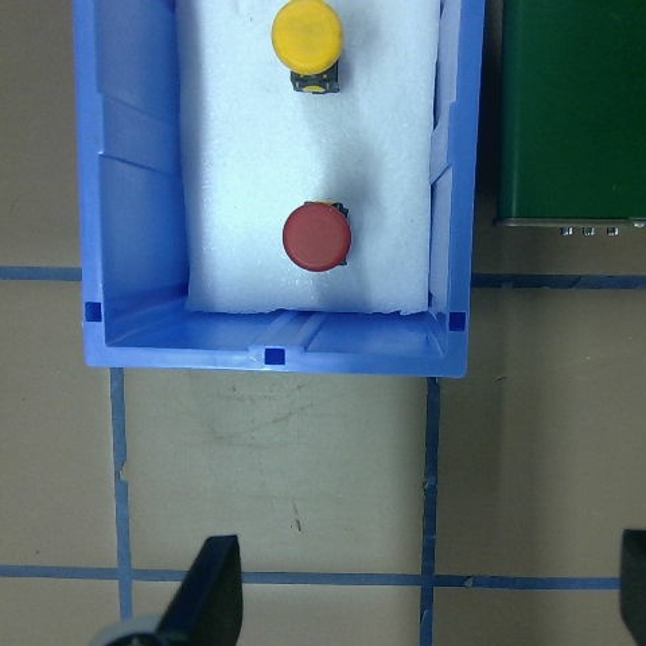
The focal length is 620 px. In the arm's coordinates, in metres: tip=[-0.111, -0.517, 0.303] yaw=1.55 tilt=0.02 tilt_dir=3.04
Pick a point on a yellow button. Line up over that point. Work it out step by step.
Yellow button: at (306, 35)
Where the gripper would land: (397, 361)
Offset right in the picture ≈ -0.048 m
Offset up in the picture ≈ 0.194 m
Picture right, in the arm's axes = (cos(yaw), sin(yaw)) = (cos(1.55), sin(1.55)) = (0.021, 1.000)
Picture up, in the arm's axes = (-sin(yaw), cos(yaw)) = (-1.000, 0.021)
Move = offset right · picture right + offset up · picture up = -0.048 · (0.021, 1.000) + 0.194 · (-1.000, 0.021) = (-0.195, -0.044) m
Target = tip + move = (-0.111, -0.517) + (-0.195, -0.044) = (-0.306, -0.561) m
Distance to move = √((-0.195)² + (-0.044)²) = 0.200 m
Lined up to begin with (within 0.02 m)? 0.200 ≥ 0.02, so no
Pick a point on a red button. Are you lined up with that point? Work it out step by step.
Red button: at (316, 236)
Where the gripper would land: (397, 361)
Offset right in the picture ≈ -0.046 m
Offset up in the picture ≈ 0.089 m
Picture right, in the arm's axes = (cos(yaw), sin(yaw)) = (cos(1.55), sin(1.55)) = (0.021, 1.000)
Picture up, in the arm's axes = (-sin(yaw), cos(yaw)) = (-1.000, 0.021)
Move = offset right · picture right + offset up · picture up = -0.046 · (0.021, 1.000) + 0.089 · (-1.000, 0.021) = (-0.090, -0.044) m
Target = tip + move = (-0.111, -0.517) + (-0.090, -0.044) = (-0.201, -0.561) m
Distance to move = √((-0.090)² + (-0.044)²) = 0.100 m
Lined up (within 0.02 m)? 0.100 ≥ 0.02, so no
